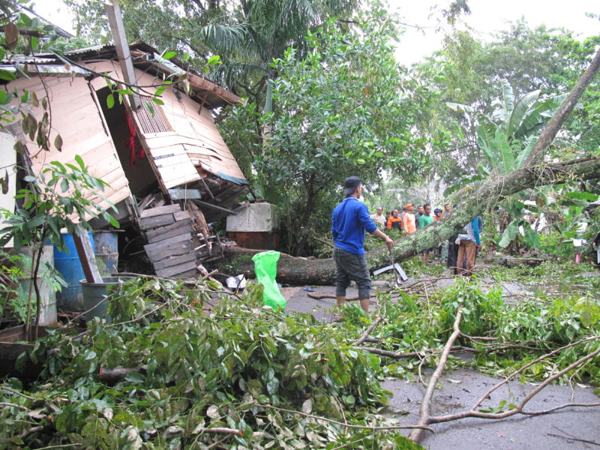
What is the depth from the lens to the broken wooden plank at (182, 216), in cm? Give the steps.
Edge pixels: (174, 217), (189, 214)
Actual span across the view ~ 30.5 cm
Span in the image = sqrt((189 - 174)**2 + (217 - 214)**2) = 15 px
Focal length ~ 430 px
Distance = focal length * actual span / span in the image = 430 * 30.5 / 15 = 874.3 cm
